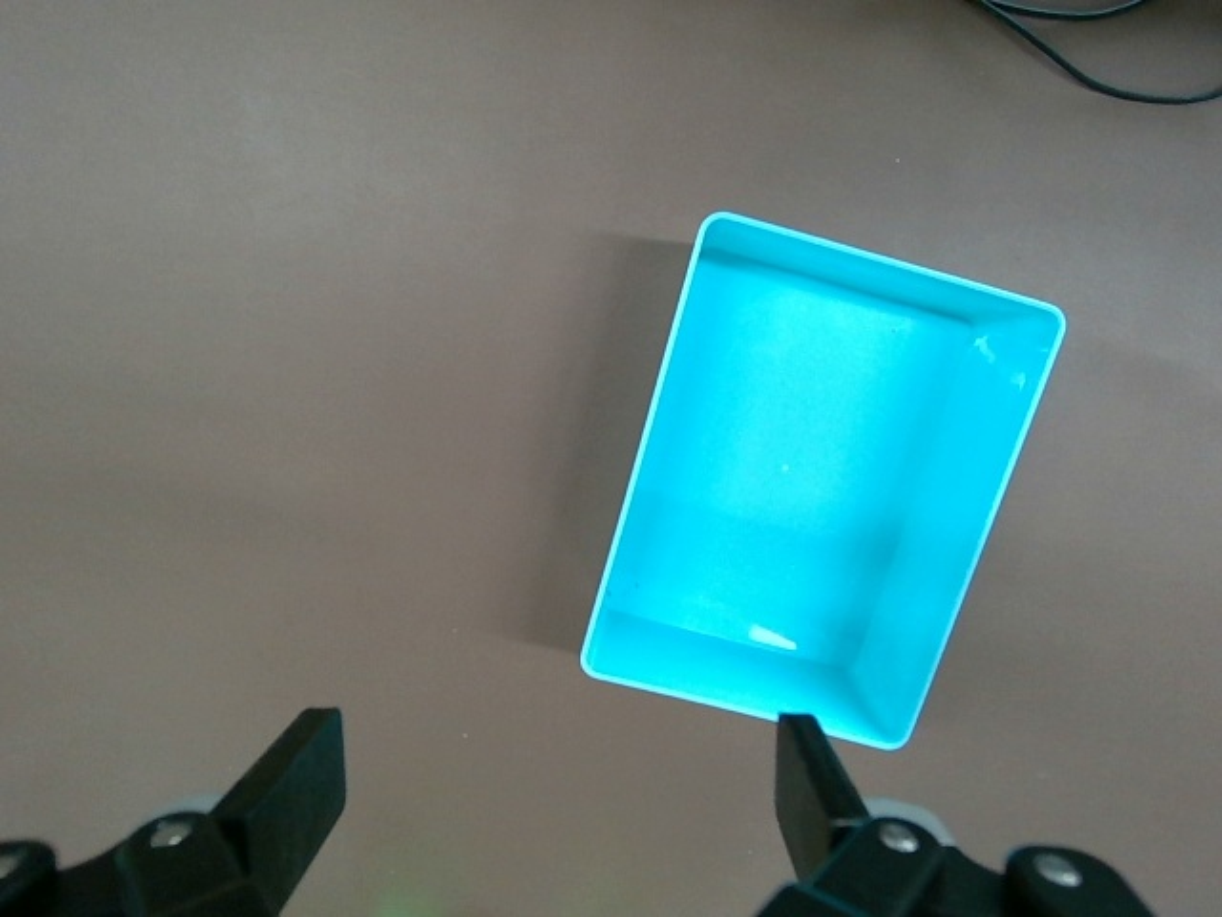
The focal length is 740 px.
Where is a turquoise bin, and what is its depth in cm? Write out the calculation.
Pixel: (846, 396)
Endpoints: (642, 439), (985, 536)
Span in pixels = √((985 − 642)² + (536 − 439)²) = 356 px
Physical span ≈ 25.1 cm
Depth = focal length × physical span ÷ span in pixels = 740 × 25.1 ÷ 356 = 52.2 cm
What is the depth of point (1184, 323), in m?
0.560
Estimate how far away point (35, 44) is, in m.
0.530
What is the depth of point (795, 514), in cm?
59.0
